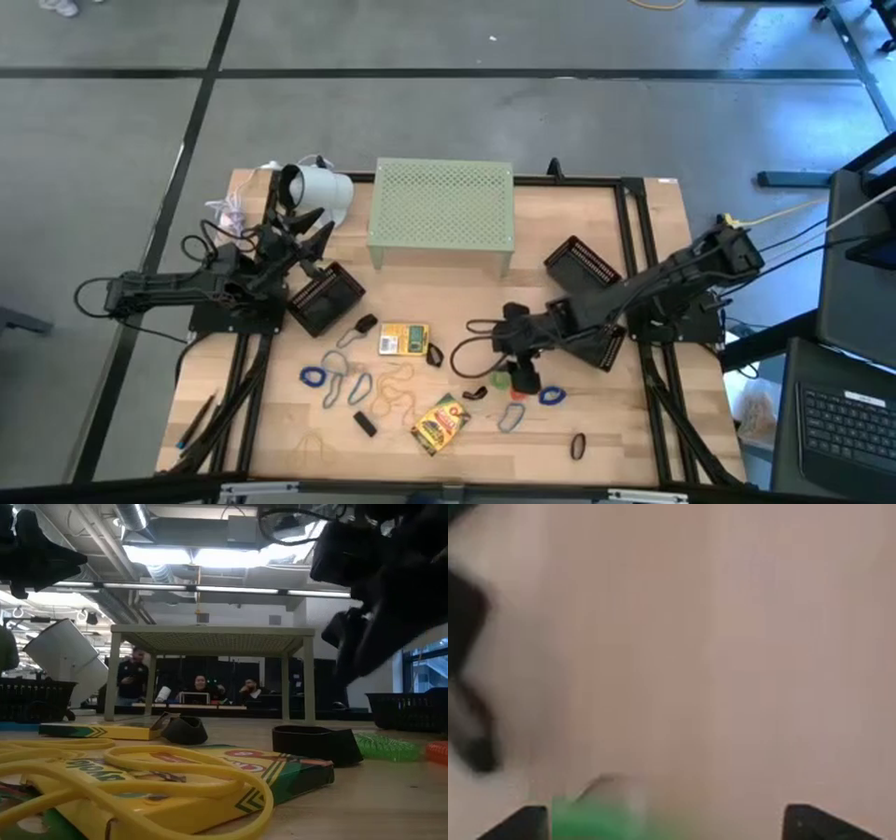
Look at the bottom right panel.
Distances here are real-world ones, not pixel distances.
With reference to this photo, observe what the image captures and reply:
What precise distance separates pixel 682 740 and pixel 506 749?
0.154ft

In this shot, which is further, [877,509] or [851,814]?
[877,509]

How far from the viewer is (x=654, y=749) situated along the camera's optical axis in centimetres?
16.5

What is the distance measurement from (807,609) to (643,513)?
5.3 centimetres

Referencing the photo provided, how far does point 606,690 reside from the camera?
0.560 feet

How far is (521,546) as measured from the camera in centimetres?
18.6

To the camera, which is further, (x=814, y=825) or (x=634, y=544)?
(x=634, y=544)

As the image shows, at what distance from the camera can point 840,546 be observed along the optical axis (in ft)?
0.574

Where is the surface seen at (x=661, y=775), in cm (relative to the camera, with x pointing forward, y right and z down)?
(16.3, -0.3, 2.6)

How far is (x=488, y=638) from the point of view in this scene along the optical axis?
17.9cm

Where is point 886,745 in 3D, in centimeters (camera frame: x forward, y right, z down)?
(15.9, 5.1, 1.8)

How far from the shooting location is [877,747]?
15.9 cm

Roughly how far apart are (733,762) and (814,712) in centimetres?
2.3

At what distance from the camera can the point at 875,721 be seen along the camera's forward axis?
0.161 metres

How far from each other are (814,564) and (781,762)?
0.052m

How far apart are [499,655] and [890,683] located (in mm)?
102

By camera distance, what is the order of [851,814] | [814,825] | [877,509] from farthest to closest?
1. [877,509]
2. [851,814]
3. [814,825]

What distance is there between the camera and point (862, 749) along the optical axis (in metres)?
0.159

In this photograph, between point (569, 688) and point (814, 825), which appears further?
point (569, 688)

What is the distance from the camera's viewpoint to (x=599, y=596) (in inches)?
7.04

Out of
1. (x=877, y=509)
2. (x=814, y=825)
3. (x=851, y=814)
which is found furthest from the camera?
(x=877, y=509)

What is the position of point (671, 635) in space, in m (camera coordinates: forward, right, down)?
(0.173, -0.001, -0.010)

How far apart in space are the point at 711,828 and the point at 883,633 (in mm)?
65
